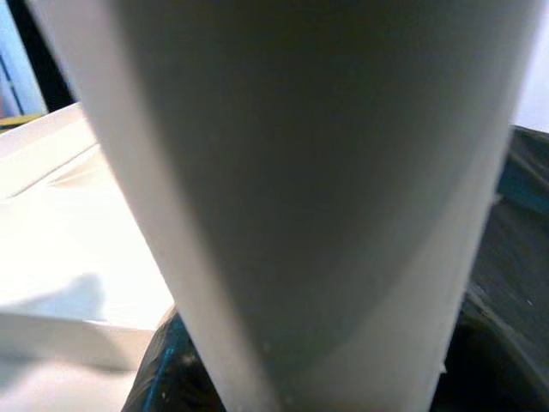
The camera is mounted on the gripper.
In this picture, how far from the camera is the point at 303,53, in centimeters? Approximately 3.9 cm.
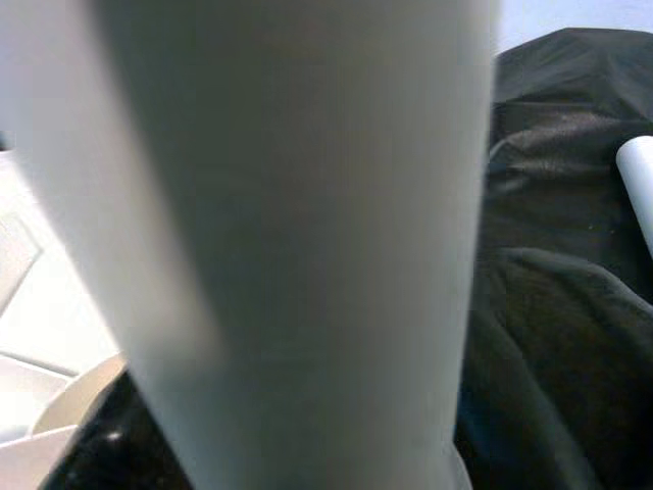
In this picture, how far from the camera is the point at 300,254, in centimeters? Approximately 6.8 cm.
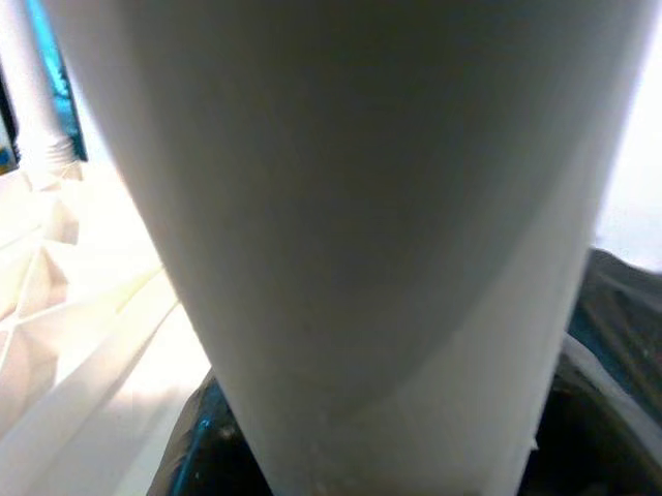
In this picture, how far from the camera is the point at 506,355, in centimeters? Approximately 5.6 cm.
